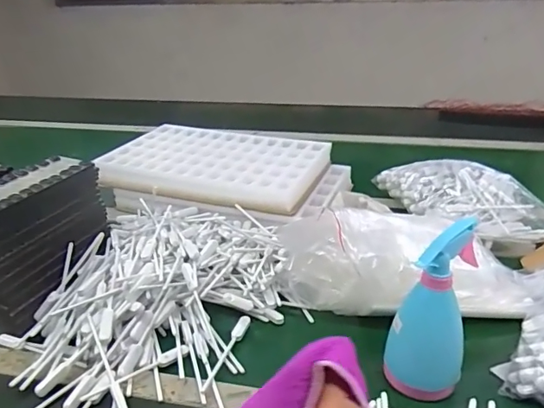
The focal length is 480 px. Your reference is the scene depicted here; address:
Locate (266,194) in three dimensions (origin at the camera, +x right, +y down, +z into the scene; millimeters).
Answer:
(-9, -17, 824)

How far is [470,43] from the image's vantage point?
216.2cm

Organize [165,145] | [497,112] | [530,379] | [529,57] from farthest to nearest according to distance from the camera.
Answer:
1. [529,57]
2. [497,112]
3. [165,145]
4. [530,379]

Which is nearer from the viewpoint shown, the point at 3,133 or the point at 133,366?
the point at 133,366

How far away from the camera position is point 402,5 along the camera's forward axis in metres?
2.153

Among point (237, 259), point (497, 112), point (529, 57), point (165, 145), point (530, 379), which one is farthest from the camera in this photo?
point (529, 57)

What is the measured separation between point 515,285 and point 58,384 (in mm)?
599

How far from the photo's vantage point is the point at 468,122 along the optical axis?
4.502 feet

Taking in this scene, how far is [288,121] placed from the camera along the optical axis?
60.76 inches

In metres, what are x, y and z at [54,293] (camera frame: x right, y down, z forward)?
(-0.292, 0.120, 0.633)

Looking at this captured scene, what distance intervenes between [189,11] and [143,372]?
2.111 metres

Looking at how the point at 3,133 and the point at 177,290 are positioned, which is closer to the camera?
the point at 177,290

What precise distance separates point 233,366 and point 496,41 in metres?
2.006

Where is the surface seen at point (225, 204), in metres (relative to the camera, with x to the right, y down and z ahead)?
(-0.083, 0.001, 0.854)

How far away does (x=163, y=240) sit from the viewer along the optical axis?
2.405ft

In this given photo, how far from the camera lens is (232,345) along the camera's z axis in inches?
24.33

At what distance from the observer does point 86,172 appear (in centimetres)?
67.6

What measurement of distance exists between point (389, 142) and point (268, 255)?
675mm

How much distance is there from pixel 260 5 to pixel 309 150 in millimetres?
1500

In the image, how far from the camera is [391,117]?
144.8 centimetres

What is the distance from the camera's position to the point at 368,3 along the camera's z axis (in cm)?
217.0

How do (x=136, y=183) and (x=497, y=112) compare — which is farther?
(x=497, y=112)

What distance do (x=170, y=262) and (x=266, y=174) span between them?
0.255m
